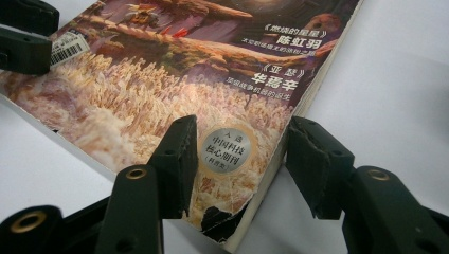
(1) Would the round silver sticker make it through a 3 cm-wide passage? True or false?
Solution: true
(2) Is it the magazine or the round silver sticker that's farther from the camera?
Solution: the magazine
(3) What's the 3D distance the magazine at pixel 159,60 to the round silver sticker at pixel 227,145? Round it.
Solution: 7 cm
